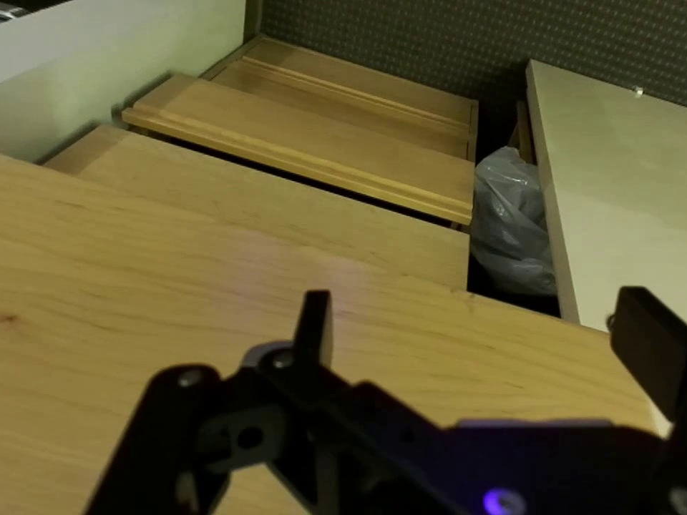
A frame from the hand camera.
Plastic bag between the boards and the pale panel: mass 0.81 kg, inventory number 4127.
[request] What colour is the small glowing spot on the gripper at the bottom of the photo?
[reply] The glowing spot is purple.
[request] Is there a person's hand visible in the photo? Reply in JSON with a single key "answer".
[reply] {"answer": "no"}
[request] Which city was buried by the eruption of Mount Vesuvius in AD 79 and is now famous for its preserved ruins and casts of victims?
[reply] Pompeii was buried by that eruption.
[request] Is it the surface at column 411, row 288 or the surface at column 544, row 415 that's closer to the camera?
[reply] surface at column 544, row 415
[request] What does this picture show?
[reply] A dark gripper is held above a wooden surface, with stepped wooden boards, pale panels and a crumpled plastic bag beyond it.
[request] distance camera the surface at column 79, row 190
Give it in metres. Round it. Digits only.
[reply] 0.27
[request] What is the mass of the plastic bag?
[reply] The mass of the plastic bag is 0.81 kg.
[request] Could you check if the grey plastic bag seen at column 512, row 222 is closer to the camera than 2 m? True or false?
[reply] True
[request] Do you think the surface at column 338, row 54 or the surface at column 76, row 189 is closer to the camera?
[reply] surface at column 76, row 189
